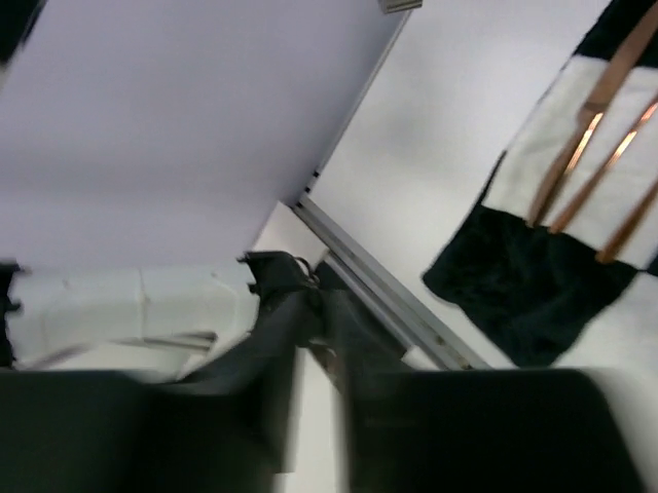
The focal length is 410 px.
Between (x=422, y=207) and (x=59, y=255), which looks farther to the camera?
(x=59, y=255)

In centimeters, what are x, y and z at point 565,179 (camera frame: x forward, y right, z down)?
(33.7, 19.6, -5.9)

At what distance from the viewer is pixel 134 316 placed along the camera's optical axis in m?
0.350

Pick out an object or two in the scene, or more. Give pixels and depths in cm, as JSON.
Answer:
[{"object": "metal rail", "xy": [386, 292], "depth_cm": 47.5}]

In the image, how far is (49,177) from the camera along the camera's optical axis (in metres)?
0.536

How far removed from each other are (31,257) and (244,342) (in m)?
0.627

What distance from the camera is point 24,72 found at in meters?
0.475

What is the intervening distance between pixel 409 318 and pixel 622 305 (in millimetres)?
201

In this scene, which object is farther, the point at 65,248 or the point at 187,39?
the point at 65,248

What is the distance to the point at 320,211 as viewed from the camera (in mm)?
632

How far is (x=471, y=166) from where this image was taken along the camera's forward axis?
42.7 cm

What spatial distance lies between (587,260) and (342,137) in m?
0.423

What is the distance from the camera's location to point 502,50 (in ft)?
1.436

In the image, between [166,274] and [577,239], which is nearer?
[577,239]

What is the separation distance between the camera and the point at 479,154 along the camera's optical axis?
42.3 centimetres

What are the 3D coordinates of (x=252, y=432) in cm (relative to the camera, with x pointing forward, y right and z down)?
(8.1, -1.6, 3.7)

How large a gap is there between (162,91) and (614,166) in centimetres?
53.2

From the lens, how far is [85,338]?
338 millimetres
